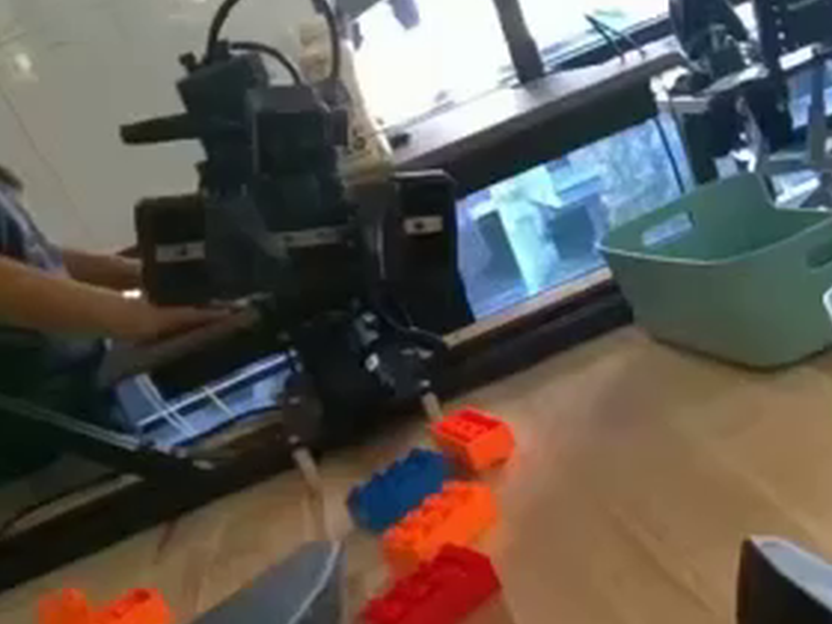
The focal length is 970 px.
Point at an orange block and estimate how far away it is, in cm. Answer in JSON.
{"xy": [453, 518], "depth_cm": 53.6}
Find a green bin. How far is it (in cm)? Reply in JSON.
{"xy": [702, 274], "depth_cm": 57.6}
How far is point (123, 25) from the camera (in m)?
2.90
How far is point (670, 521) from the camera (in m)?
0.47
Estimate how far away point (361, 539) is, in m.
0.59
